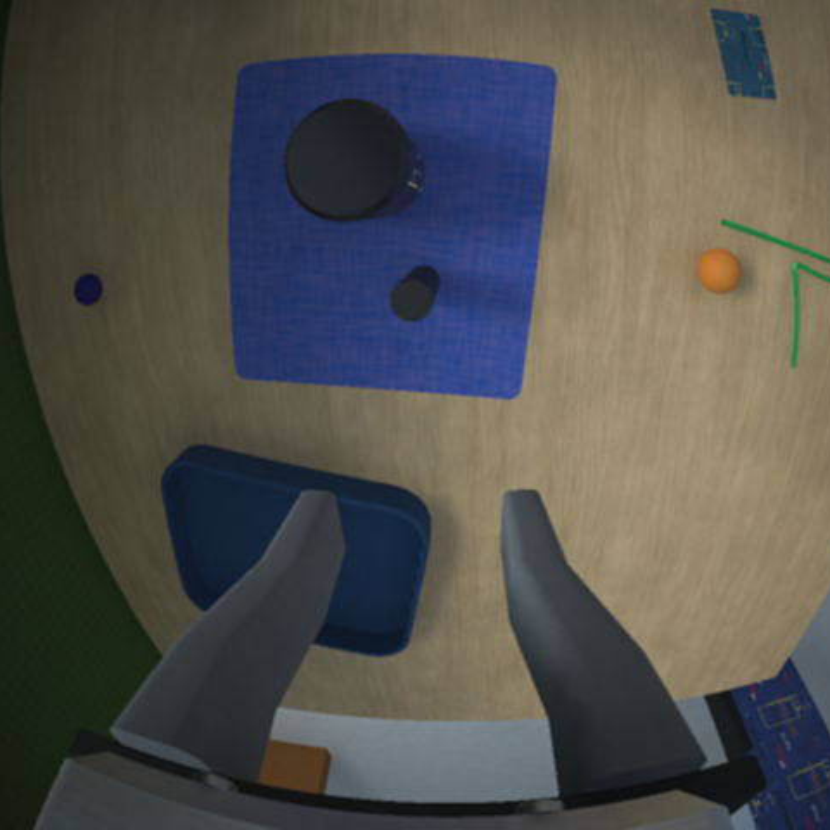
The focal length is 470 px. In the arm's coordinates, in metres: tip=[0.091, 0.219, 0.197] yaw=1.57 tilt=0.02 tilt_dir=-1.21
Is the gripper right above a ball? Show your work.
Ball: at (720, 270)
Where the gripper would land: (453, 297)
Gap right in the picture: about 0.211 m
Gap up in the picture: about 0.037 m
Picture right, in the arm's axes = (cos(yaw), sin(yaw)) = (cos(1.57), sin(1.57)) = (0.001, 1.000)
Picture up, in the arm's axes = (-sin(yaw), cos(yaw)) = (-1.000, 0.001)
Move = gap right * picture right + gap up * picture up = 0.211 * (0.001, 1.000) + 0.037 * (-1.000, 0.001) = (-0.037, 0.211) m
New position = tip + move = (0.091, 0.219) + (-0.037, 0.211) = (0.054, 0.430) m
Length of the move = sqrt((-0.037)^2 + 0.211^2) = 0.214 m
Lined up (within 0.02 m)? 0.214 >= 0.02, so no
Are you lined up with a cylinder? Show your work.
Cylinder: at (415, 293)
Where the gripper would land: (453, 297)
Gap right in the picture: about -0.022 m
Gap up in the picture: about 0.019 m
Picture right, in the arm's axes = (cos(yaw), sin(yaw)) = (cos(1.57), sin(1.57)) = (0.001, 1.000)
Picture up, in the arm's axes = (-sin(yaw), cos(yaw)) = (-1.000, 0.001)
Move = gap right * picture right + gap up * picture up = -0.022 * (0.001, 1.000) + 0.019 * (-1.000, 0.001) = (-0.019, -0.022) m
New position = tip + move = (0.091, 0.219) + (-0.019, -0.022) = (0.072, 0.197) m
Length of the move = sqrt((-0.019)^2 + (-0.022)^2) = 0.029 m
Lined up (within 0.02 m)? 0.029 >= 0.02, so no
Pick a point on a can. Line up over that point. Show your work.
Can: at (353, 163)
Where the gripper would land: (453, 297)
Gap right in the picture: about -0.052 m
Gap up in the picture: about 0.100 m
Picture right, in the arm's axes = (cos(yaw), sin(yaw)) = (cos(1.57), sin(1.57)) = (0.001, 1.000)
Picture up, in the arm's axes = (-sin(yaw), cos(yaw)) = (-1.000, 0.001)
Move = gap right * picture right + gap up * picture up = -0.052 * (0.001, 1.000) + 0.100 * (-1.000, 0.001) = (-0.100, -0.052) m
New position = tip + move = (0.091, 0.219) + (-0.100, -0.052) = (-0.009, 0.167) m
Length of the move = sqrt((-0.100)^2 + (-0.052)^2) = 0.113 m
Lined up before the move (within 0.02 m)? 0.113 >= 0.02, so no
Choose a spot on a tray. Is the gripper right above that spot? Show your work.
Tray: at (251, 514)
Where the gripper would land: (453, 297)
Gap right in the picture: about -0.224 m
Gap up in the picture: about -0.220 m
Picture right, in the arm's axes = (cos(yaw), sin(yaw)) = (cos(1.57), sin(1.57)) = (0.001, 1.000)
Picture up, in the arm's axes = (-sin(yaw), cos(yaw)) = (-1.000, 0.001)
Move = gap right * picture right + gap up * picture up = -0.224 * (0.001, 1.000) + (-0.220) * (-1.000, 0.001) = (0.220, -0.224) m
New position = tip + move = (0.091, 0.219) + (0.220, -0.224) = (0.311, -0.005) m
Length of the move = sqrt(0.220^2 + (-0.224)^2) = 0.314 m
Lined up (within 0.02 m)? 0.314 >= 0.02, so no
